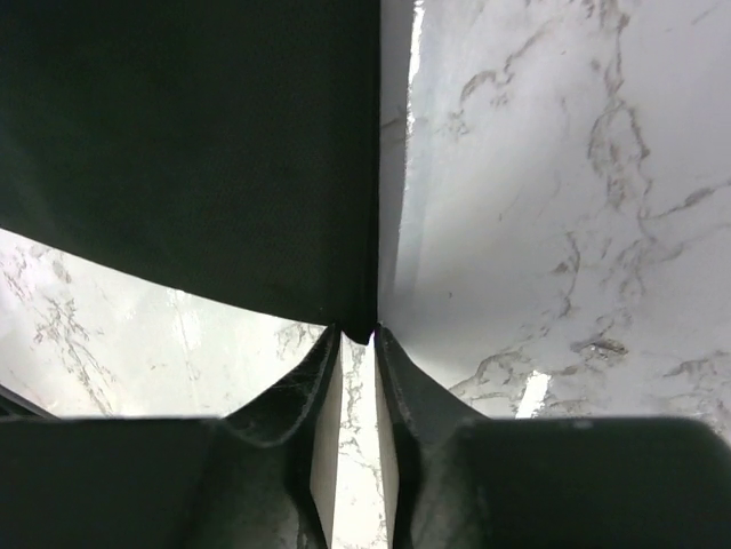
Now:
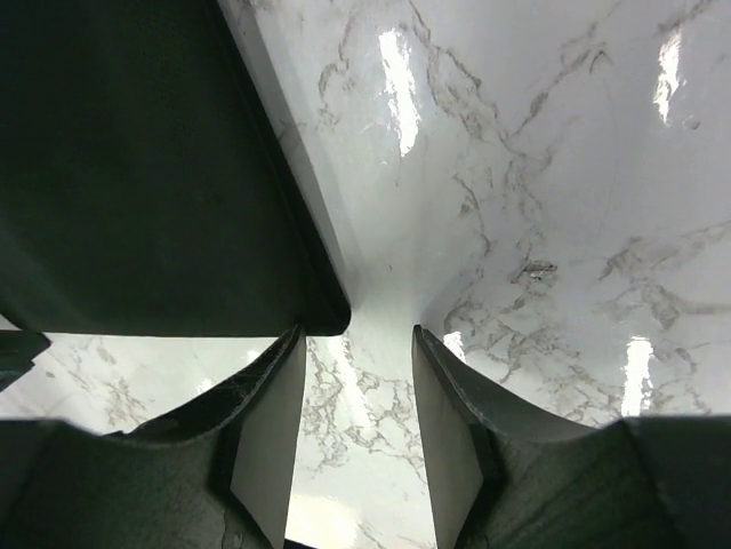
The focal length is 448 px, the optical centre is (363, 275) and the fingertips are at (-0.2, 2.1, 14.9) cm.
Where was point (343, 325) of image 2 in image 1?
[367, 332]
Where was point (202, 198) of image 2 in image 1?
[267, 165]
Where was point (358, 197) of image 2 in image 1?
[446, 215]
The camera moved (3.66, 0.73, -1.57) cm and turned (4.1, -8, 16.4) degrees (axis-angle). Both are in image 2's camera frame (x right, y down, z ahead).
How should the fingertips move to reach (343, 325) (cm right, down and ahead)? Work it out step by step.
Match in image 1: (367, 332)
Lens distortion: small
Corrected for the turn = (367, 332) rotated by (-4.1, 8, -16.4) degrees = (451, 353)
Shift in x = 451 - 343 = 108 px
Pixels from centre = 451 - 363 = 88 px
Depth = (focal length · move right - pixels from centre · move ahead) / shift = (448 · 3.66 - 88 · (-1.57)) / 108 = (1639.68 - (-138.16)) / 108 = 1777.84 / 108 = 16.5 cm
Right of the camera = (x - centre x) · depth / focal length = (343 - 363) · 16.5 / 448 = -0.7 cm
Down from the camera = (y - centre y) · depth / focal length = (325 - 275) · 16.5 / 448 = 1.8 cm
Offset = (right, down, depth) - fingertips = (-0.7, 1.8, 16.5) - (-0.2, 2.1, 14.9) = (-0.5, -0.3, 1.6) cm
Would closing now pinch that exact spot? maybe
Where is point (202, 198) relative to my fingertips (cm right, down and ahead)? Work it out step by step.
Match in image 1: (267, 165)
Lens distortion: small
Corrected for the turn = (267, 165) rotated by (-4.1, 8, -16.4) degrees = (309, 222)
Shift in x = 309 - 202 = 107 px
Pixels from centre = 309 - 363 = -54 px
Depth = (focal length · move right - pixels from centre · move ahead) / shift = (448 · 3.66 - (-54) · (-1.57)) / 107 = (1639.68 - 84.78) / 107 = 1554.9 / 107 = 14.5 cm
Right of the camera = (x - centre x) · depth / focal length = (202 - 363) · 14.5 / 448 = -5.2 cm
Down from the camera = (y - centre y) · depth / focal length = (198 - 275) · 14.5 / 448 = -2.5 cm
Offset = (right, down, depth) - fingertips = (-5.2, -2.5, 14.5) - (-0.2, 2.1, 14.9) = (-5.0, -4.6, -0.4) cm
Would closing now pinch that exact spot? no
